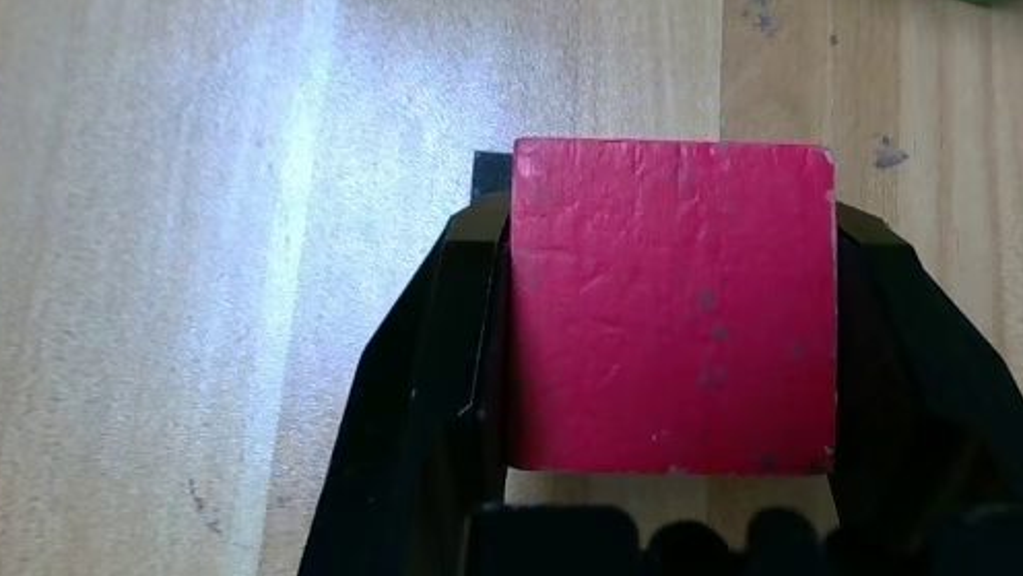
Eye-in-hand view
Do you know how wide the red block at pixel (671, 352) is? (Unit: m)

Probably around 0.042 m.

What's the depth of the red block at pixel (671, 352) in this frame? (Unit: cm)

That's 10.4 cm.

